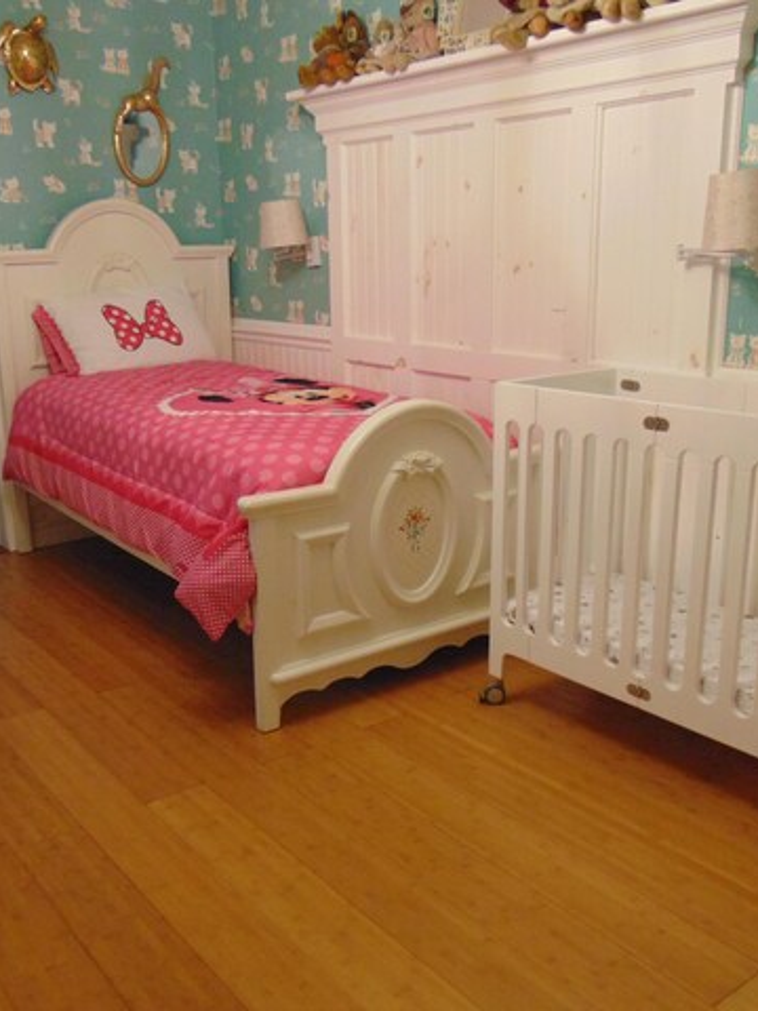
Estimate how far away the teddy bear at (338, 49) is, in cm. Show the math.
Endpoints: (350, 9), (312, 89)
Real span ≈ 32.6 cm
Span in pixels = sqrt((350 - 312)^2 + (89 - 9)^2) = 89 px
Focal length ≈ 970 px
Depth = focal length * real span / span in pixels = 970 * 32.6 / 89 = 355.3 cm
